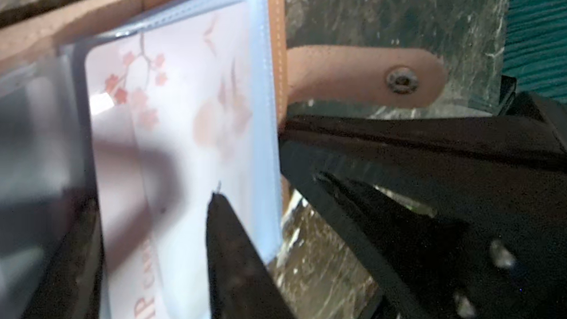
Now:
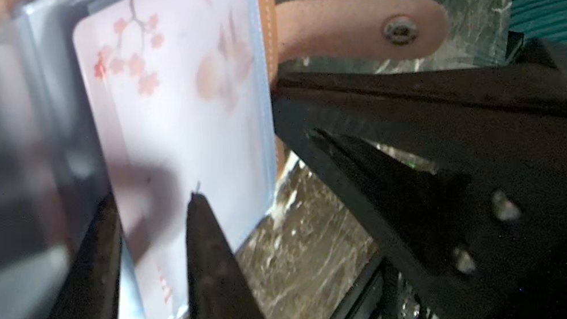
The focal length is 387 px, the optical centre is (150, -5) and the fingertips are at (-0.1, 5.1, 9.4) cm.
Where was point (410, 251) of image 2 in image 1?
[412, 295]
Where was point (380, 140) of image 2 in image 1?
[383, 185]
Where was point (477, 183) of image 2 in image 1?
[475, 230]
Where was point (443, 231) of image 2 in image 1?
[443, 275]
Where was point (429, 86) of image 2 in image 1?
[428, 133]
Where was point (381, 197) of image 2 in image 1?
[383, 240]
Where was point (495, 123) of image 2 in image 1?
[490, 173]
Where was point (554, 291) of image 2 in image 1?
out of view
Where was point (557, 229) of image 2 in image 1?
[549, 277]
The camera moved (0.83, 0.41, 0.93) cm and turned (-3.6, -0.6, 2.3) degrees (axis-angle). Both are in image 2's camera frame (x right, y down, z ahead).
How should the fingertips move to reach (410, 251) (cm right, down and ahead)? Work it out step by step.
Same point in image 1: (412, 295)
Lens distortion: small
With the camera's turn undone = (412, 295) rotated by (3.6, 0.6, -2.3) degrees = (417, 250)
Disparity in x = 417 − 410 = 7 px, too small to triangulate
Depth by eye ≈ 11.6 cm
Right of the camera ≈ 7.8 cm
Down from the camera ≈ 7.2 cm
From the fingertips = (right, down, depth) − fingertips = (7.8, 7.2, 11.6) − (-0.1, 5.1, 9.4) = (7.9, 2.1, 2.2) cm
Between the fingers? no
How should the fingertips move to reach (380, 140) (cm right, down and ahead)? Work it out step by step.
Same point in image 1: (383, 185)
Lens distortion: small
With the camera's turn undone = (383, 185) rotated by (3.6, 0.6, -2.3) degrees = (389, 148)
Disparity in x = 389 − 380 = 9 px, too small to triangulate
Depth by eye ≈ 11.2 cm
Right of the camera ≈ 6.7 cm
Down from the camera ≈ 3.9 cm
From the fingertips = (right, down, depth) − fingertips = (6.7, 3.9, 11.2) − (-0.1, 5.1, 9.4) = (6.8, -1.2, 1.8) cm
Between the fingers? no
